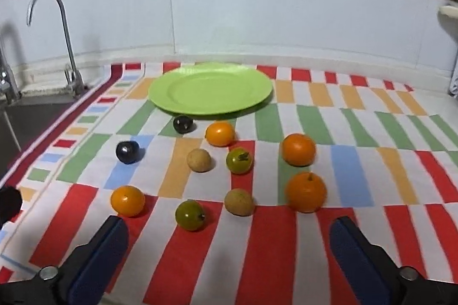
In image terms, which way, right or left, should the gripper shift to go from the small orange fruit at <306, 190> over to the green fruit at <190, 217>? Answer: Left
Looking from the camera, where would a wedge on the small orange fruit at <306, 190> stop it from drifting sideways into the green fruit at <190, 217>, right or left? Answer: Left
